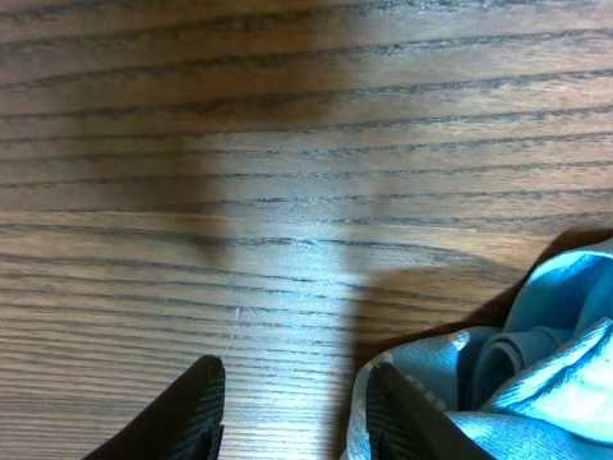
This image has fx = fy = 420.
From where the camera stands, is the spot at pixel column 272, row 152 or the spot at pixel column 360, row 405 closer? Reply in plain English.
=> the spot at pixel column 272, row 152
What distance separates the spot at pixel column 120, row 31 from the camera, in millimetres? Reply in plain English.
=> 80 mm from the camera.
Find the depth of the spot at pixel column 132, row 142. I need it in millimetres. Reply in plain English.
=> Its depth is about 92 mm.
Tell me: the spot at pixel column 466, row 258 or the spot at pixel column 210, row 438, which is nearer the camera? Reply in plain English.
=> That's the spot at pixel column 210, row 438.
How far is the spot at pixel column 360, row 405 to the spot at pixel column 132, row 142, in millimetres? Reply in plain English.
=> They're about 99 mm apart.
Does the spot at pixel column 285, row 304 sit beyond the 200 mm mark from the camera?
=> No
